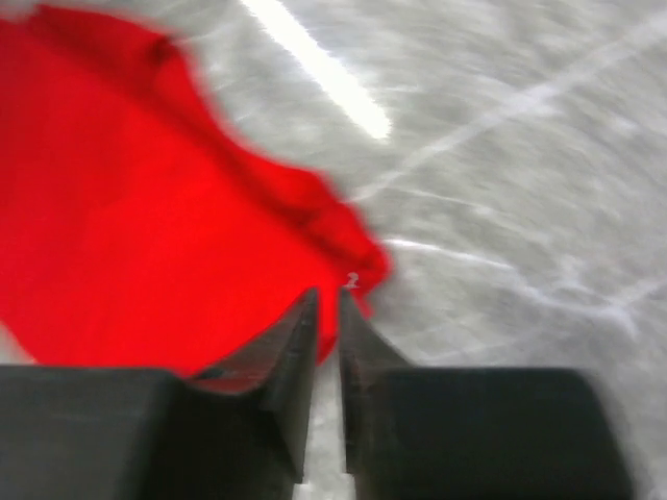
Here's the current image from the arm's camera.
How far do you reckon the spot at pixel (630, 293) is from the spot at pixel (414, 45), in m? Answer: Roughly 0.175 m
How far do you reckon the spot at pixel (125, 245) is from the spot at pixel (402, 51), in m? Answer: Roughly 0.202 m
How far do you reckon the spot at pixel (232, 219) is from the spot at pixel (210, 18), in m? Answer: Roughly 0.125 m
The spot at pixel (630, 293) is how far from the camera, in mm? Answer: Roughly 213 mm
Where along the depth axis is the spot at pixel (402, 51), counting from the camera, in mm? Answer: Roughly 224 mm
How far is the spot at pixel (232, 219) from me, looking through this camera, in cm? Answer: Roughly 23.5 cm
